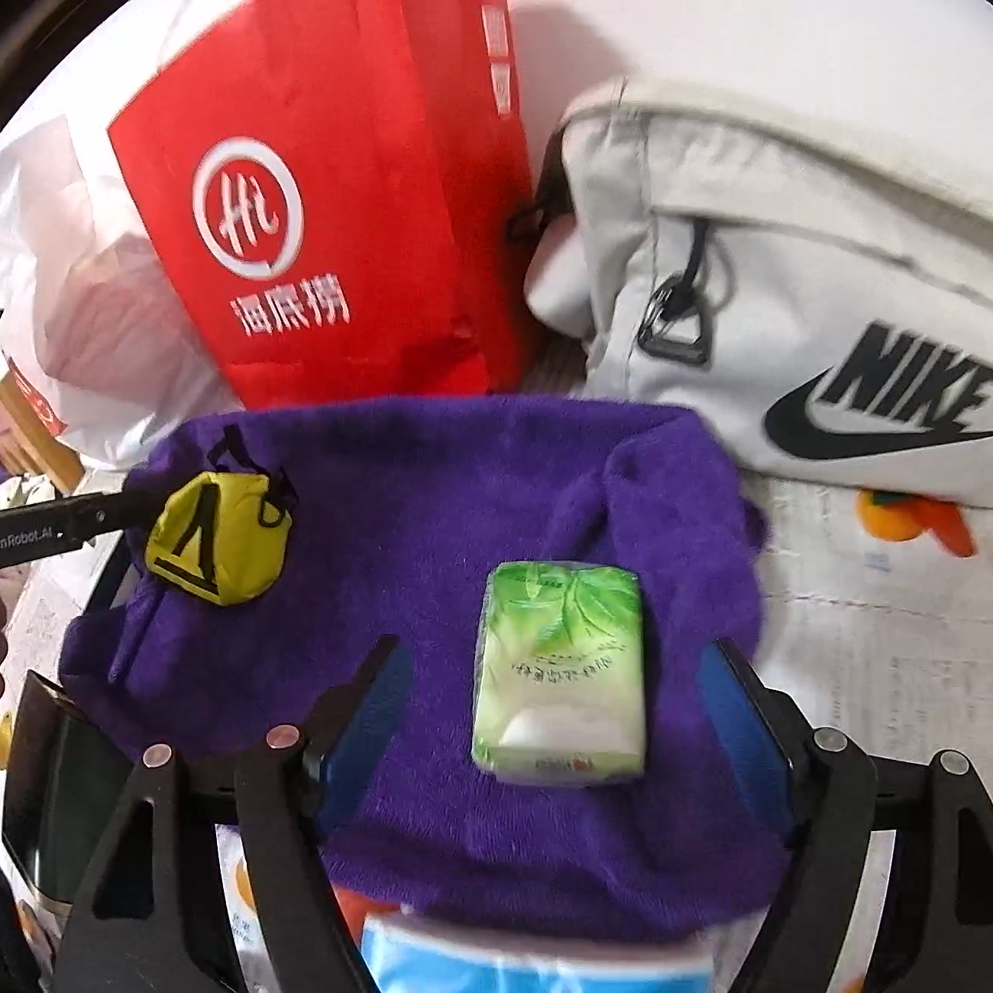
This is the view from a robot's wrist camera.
The green snack packet width (meters)? Digits only.
=> 0.055
Give me the range from the camera to the green snack packet. (in meters) Digits only.
=> 0.153
I'd like the distance from the camera to the red paper bag. (in meters) Digits only.
=> 0.147
